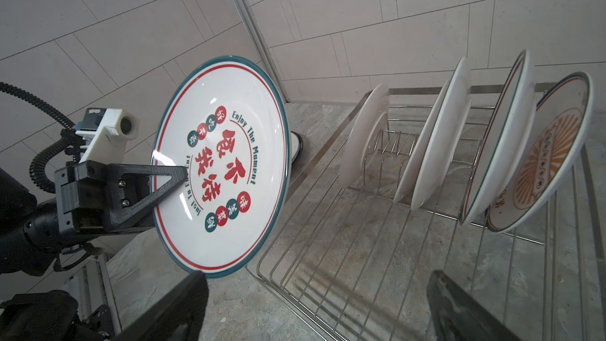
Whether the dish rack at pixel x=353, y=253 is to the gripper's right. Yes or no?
Yes.
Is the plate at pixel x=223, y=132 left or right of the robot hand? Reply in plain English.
Left!
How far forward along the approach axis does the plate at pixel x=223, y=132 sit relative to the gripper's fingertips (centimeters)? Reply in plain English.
Approx. 16.5 centimeters.
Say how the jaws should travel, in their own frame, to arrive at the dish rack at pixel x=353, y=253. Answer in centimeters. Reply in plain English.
It's 7.1 centimeters to the right, 20.6 centimeters down and 19.4 centimeters forward.
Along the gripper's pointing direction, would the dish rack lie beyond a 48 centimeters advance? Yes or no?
No.
